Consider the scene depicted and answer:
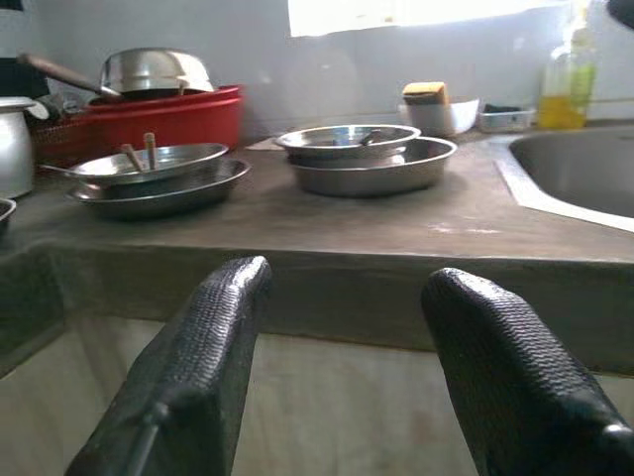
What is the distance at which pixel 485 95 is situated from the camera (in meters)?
0.715

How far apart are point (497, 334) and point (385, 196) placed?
1.078 ft

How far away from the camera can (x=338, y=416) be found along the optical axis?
36.6cm

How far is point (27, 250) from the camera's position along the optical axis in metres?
0.347

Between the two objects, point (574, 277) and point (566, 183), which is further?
point (566, 183)

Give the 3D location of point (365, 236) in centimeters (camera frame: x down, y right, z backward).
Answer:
(0.0, 3.2, -30.1)

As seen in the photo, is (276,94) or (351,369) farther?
(276,94)

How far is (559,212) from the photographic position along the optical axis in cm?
31.4

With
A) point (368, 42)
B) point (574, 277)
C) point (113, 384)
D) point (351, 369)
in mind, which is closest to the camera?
point (574, 277)

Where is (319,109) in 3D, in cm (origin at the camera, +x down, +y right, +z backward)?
(-25.8, -0.6, -81.4)

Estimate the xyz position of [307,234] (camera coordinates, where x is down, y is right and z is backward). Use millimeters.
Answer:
(-2, -12, -315)

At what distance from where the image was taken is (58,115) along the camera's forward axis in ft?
2.167

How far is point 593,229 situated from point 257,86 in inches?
28.00

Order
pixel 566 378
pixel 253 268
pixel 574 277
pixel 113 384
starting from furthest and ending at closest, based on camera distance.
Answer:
pixel 113 384 → pixel 574 277 → pixel 253 268 → pixel 566 378

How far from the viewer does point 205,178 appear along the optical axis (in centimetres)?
39.9

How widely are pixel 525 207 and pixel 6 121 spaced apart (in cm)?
58.6

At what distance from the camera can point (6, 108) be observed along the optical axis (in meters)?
0.477

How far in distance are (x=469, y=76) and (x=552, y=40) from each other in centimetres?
13.4

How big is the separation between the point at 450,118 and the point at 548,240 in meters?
0.421

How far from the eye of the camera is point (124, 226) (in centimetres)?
37.6

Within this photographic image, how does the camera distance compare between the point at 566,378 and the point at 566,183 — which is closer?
the point at 566,378

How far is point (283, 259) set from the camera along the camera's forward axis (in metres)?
0.292

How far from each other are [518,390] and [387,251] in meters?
0.212
